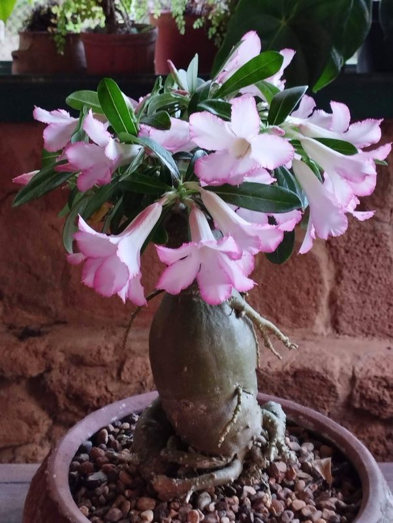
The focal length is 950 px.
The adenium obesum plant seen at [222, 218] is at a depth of 60.8 cm.
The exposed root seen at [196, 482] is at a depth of 74.2 cm.
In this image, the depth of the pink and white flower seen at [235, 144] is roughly 58.0 cm.
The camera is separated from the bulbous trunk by 71.7 cm.
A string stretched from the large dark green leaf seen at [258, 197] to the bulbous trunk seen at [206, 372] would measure 16.5 cm.
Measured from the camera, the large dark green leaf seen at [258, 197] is 61.7 cm away.
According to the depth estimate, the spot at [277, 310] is 108.7 cm from the camera.
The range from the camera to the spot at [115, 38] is 97.5 cm.
